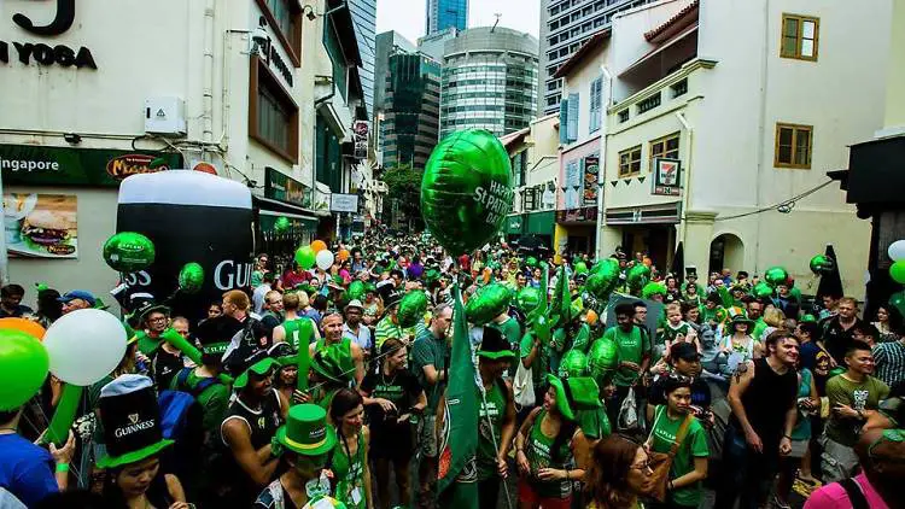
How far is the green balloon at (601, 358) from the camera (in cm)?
490.6
